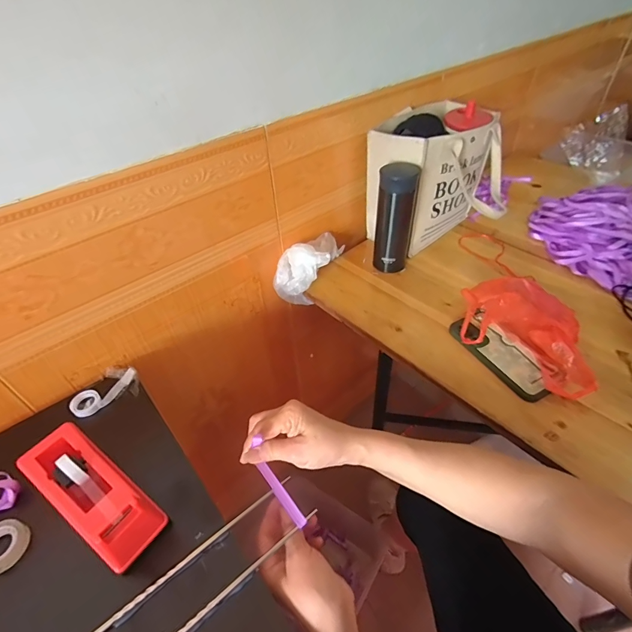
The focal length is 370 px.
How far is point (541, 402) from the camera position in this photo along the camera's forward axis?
0.505 metres

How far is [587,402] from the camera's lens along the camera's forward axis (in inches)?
19.80

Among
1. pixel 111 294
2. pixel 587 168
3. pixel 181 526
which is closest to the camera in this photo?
pixel 181 526

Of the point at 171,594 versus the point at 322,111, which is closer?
the point at 171,594

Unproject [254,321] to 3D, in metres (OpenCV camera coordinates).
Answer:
(-0.125, 0.011, 0.757)

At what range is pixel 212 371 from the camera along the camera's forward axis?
29.76 inches

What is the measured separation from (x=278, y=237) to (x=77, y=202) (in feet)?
1.064

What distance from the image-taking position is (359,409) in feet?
3.767

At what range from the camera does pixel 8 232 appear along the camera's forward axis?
412 millimetres

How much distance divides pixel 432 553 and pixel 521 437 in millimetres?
306

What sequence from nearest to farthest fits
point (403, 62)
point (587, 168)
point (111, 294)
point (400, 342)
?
point (111, 294) < point (400, 342) < point (403, 62) < point (587, 168)

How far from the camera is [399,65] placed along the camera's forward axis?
75.5 centimetres

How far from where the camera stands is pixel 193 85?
479 millimetres

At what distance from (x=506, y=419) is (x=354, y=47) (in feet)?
2.433

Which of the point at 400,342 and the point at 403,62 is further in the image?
the point at 403,62

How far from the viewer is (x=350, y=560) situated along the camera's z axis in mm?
1023

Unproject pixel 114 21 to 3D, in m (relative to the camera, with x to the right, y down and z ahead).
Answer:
(-0.209, -0.306, 0.389)

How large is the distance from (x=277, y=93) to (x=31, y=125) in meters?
0.579

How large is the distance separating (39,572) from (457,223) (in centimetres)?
89.3

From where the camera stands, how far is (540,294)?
0.629 m

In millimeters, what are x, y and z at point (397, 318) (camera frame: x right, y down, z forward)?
(141, 3, 640)

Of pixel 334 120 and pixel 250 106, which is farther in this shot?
pixel 334 120

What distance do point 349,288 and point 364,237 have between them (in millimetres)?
179
